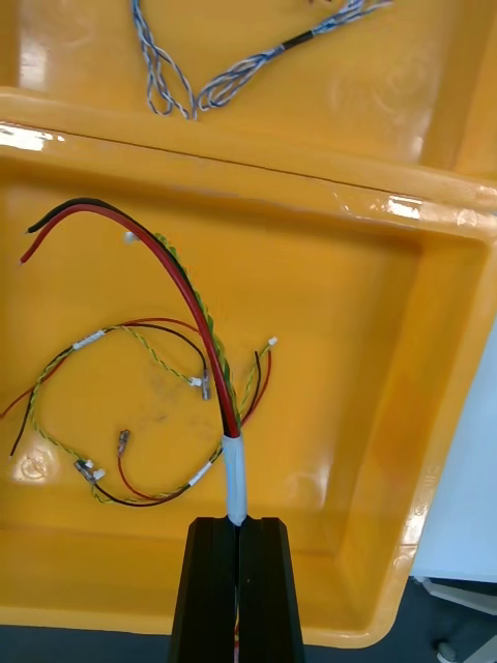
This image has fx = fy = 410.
What is the distance between the camera and pixel (440, 30)? (in cm) Answer in a sentence.
Answer:
I'd say 24.6 cm.
What is the distance between the camera and pixel (115, 105)? (in cm) Answer in a sentence.
Answer:
I'd say 24.5 cm.
What is the distance between the camera and pixel (125, 343)? (in cm) Answer in a sentence.
Answer:
I'd say 28.5 cm.
What is the distance between the camera and pixel (45, 51)? (in cm) Answer in a sentence.
Answer:
I'd say 23.6 cm.
What is the distance between the camera and pixel (462, 555)? (in cm) Answer in a sentence.
Answer:
I'd say 36.1 cm.
